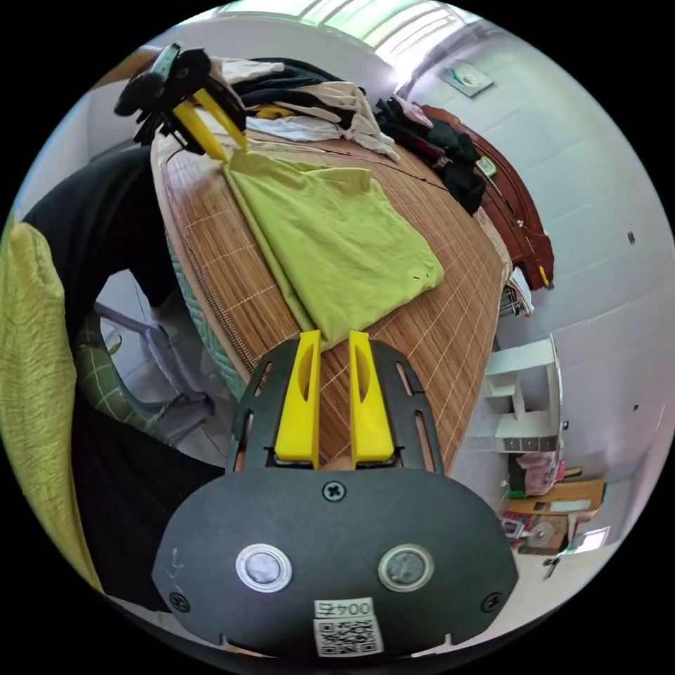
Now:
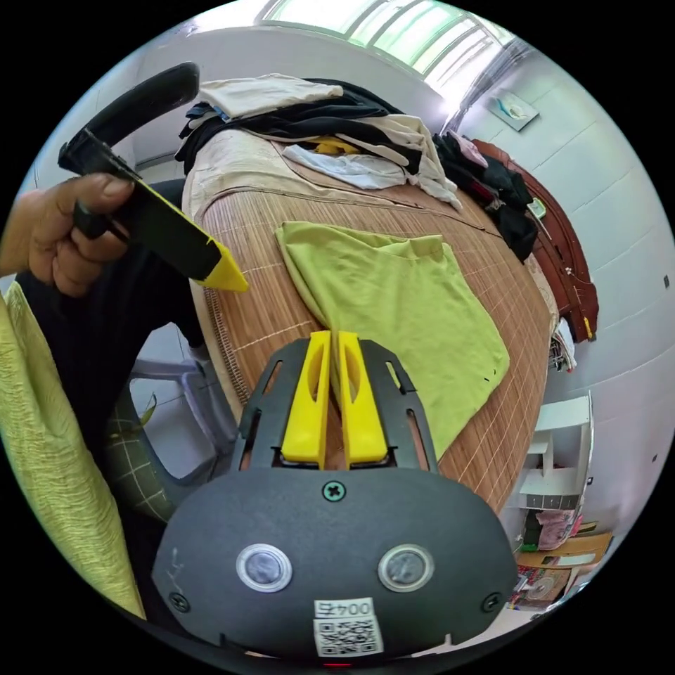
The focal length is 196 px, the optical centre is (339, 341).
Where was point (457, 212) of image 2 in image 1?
[394, 162]
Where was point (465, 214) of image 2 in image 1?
[403, 165]
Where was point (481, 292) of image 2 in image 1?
[413, 220]
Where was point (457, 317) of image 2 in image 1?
[381, 228]
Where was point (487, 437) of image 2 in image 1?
[430, 333]
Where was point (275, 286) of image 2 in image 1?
[217, 193]
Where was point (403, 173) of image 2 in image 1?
[336, 129]
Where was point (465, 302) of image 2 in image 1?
[391, 219]
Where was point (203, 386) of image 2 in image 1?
[167, 347]
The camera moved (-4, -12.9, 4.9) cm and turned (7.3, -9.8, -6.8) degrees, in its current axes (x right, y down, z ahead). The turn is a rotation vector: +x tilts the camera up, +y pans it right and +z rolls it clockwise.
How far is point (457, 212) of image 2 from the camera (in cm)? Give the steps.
Same point in image 1: (394, 162)
Lens distortion: too large to triangulate
Estimated depth ≈ 58.6 cm
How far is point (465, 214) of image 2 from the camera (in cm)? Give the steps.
Same point in image 1: (403, 165)
Lens distortion: too large to triangulate
Estimated depth ≈ 63.8 cm
